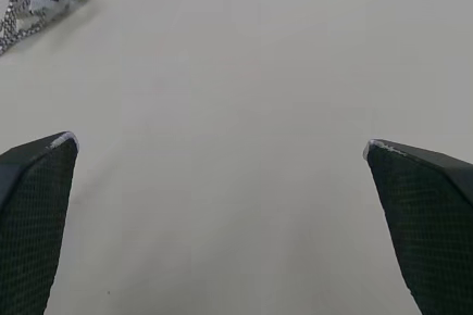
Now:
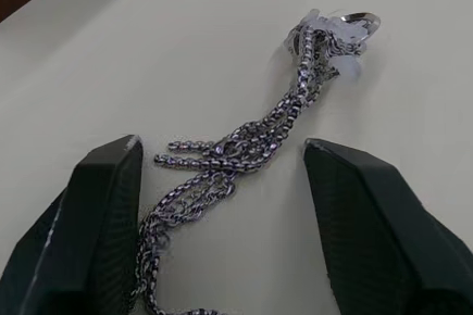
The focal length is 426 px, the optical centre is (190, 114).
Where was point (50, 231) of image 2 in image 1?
on the gripper
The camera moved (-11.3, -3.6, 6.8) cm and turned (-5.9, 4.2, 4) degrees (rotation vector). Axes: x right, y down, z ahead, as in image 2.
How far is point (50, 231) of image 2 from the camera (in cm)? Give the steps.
In image 1: it moves with the camera, so can't triangulate
Depth ~ 6.2 cm
